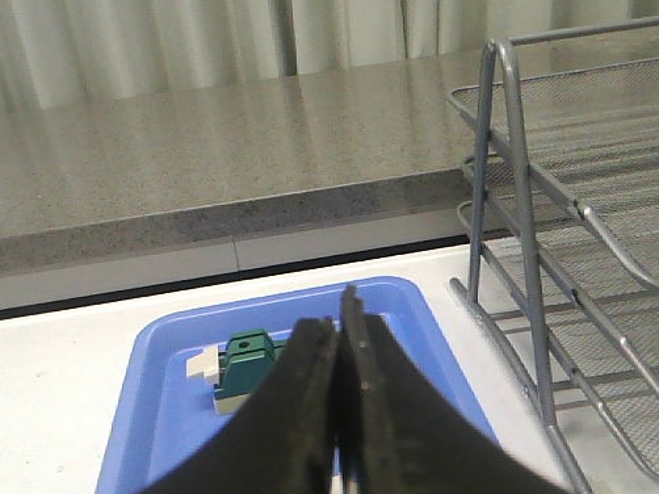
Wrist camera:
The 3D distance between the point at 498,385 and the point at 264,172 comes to 37.6 cm.
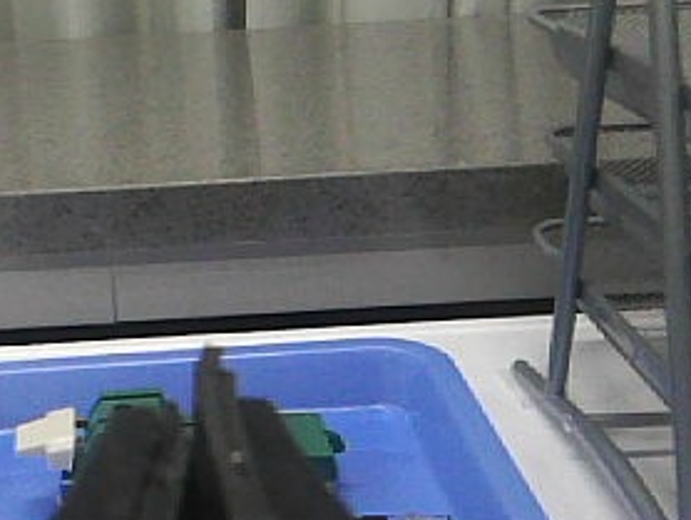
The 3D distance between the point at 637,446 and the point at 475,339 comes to 14.8 cm.
